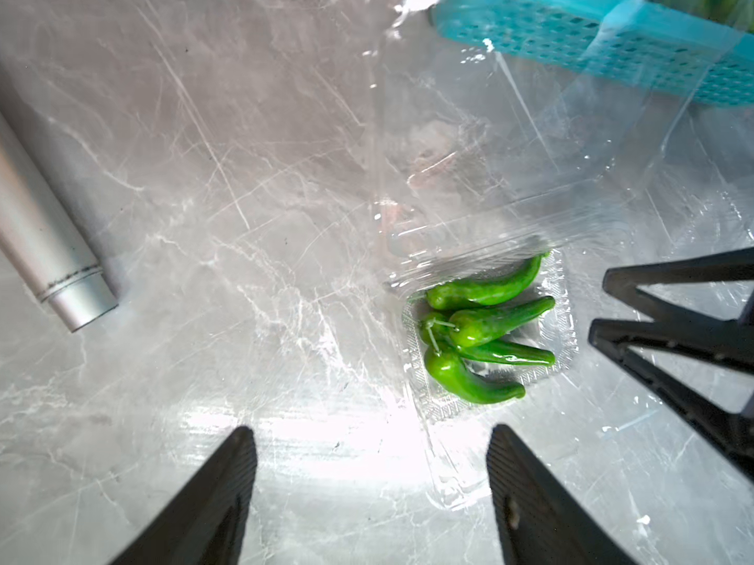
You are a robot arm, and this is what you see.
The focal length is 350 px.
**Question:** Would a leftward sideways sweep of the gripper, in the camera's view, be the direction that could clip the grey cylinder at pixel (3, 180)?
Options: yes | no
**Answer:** yes

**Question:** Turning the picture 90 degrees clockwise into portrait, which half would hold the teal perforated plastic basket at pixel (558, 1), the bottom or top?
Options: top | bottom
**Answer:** bottom

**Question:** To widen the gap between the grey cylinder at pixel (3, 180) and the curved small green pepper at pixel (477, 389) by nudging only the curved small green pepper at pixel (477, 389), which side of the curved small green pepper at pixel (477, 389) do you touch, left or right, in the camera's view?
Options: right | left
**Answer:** left

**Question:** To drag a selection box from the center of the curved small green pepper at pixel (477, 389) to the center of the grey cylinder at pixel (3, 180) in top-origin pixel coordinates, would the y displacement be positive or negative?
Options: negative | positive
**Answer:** negative

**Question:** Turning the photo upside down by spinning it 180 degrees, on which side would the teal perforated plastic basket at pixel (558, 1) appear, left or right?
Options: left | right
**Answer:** left

